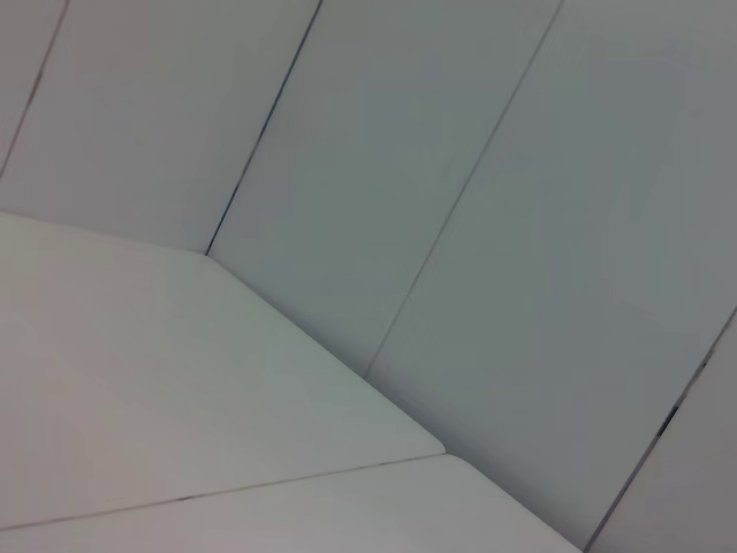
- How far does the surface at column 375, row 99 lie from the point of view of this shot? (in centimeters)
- 112cm
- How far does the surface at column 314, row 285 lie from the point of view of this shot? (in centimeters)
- 116cm
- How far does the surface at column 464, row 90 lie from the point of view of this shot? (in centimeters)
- 104cm
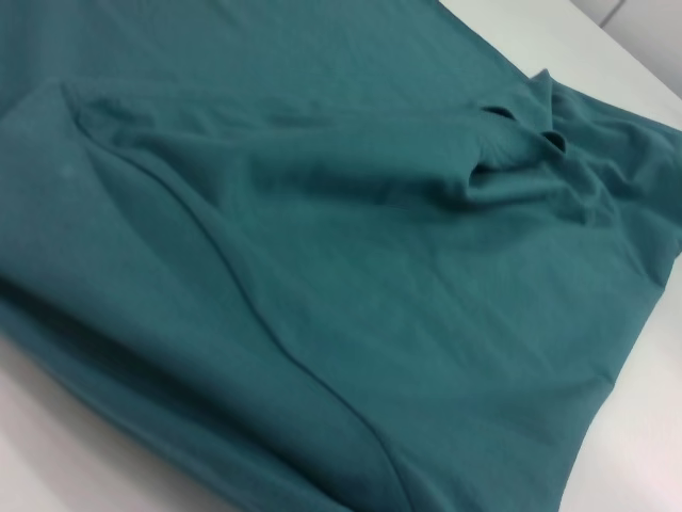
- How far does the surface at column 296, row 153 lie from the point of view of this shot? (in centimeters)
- 32cm
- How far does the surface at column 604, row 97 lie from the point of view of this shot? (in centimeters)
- 68cm
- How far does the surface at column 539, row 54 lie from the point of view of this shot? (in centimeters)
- 66cm
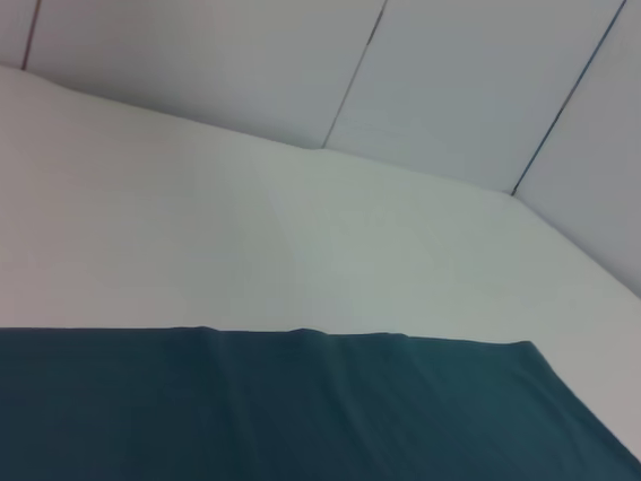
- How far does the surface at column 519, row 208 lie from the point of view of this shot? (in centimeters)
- 111cm
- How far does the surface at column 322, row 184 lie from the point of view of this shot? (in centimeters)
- 84cm
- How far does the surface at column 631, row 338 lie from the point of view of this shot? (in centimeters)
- 82cm
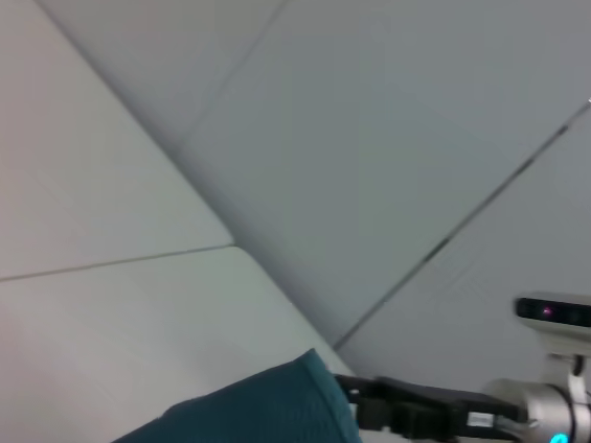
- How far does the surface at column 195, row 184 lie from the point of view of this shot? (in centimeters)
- 98cm
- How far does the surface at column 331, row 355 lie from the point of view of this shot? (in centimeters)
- 84cm
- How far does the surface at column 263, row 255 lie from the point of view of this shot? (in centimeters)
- 94cm
